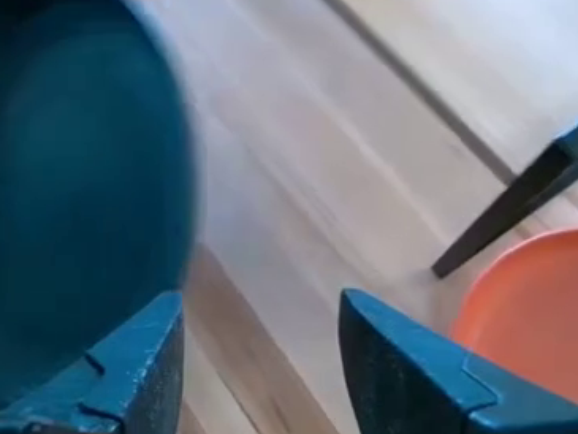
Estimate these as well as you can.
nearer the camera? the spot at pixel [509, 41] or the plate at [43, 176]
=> plate at [43, 176]
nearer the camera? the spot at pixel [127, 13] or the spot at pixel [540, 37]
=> spot at pixel [127, 13]
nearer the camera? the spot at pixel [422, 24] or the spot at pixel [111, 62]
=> spot at pixel [111, 62]
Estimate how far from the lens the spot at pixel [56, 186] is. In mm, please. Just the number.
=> 211
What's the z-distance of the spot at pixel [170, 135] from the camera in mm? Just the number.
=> 187
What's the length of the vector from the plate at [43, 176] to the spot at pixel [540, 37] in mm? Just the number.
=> 234
